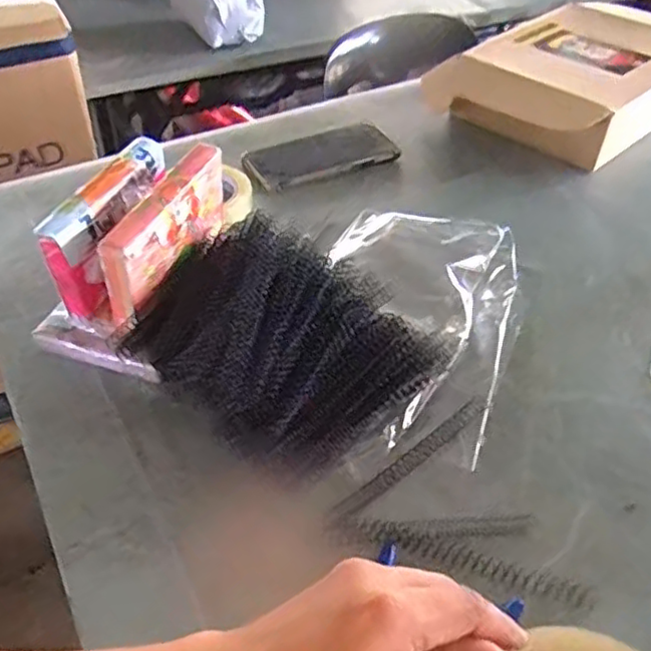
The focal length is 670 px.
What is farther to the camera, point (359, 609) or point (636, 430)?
point (636, 430)

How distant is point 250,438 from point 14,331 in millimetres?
256

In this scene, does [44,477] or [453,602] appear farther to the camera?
[44,477]

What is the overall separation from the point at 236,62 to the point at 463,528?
1.204m

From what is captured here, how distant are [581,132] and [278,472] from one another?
52.5cm

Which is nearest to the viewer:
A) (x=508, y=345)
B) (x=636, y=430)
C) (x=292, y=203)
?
(x=636, y=430)

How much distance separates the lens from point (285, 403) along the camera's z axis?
0.466 m

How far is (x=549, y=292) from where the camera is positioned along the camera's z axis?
2.030ft

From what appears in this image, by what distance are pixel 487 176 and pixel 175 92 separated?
0.836 m

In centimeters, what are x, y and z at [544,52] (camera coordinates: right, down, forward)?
(28.1, -35.0, 87.4)

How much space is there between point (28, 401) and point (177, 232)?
0.178 meters

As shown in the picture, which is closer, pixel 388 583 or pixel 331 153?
pixel 388 583

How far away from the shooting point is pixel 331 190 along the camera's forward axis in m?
0.744

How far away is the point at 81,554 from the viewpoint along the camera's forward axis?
1.360 feet

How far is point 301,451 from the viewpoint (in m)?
0.462

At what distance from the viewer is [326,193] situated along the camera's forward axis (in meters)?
0.739

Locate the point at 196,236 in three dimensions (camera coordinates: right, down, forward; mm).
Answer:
(-111, -76, 571)

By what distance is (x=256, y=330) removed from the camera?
1.528ft

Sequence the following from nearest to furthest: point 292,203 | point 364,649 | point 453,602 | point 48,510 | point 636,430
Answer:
point 364,649
point 453,602
point 48,510
point 636,430
point 292,203

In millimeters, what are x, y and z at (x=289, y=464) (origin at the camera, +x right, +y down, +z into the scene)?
(-25, 97, 458)

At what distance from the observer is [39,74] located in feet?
3.487

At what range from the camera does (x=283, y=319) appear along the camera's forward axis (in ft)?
1.573

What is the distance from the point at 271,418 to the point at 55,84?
86.4 cm
